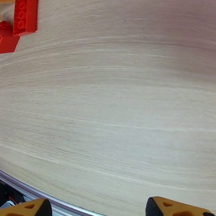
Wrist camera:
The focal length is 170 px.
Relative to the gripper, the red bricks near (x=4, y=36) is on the left.
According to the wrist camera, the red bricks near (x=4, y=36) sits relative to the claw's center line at 0.113 m up.
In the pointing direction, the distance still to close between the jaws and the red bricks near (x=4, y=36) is 0.174 m.
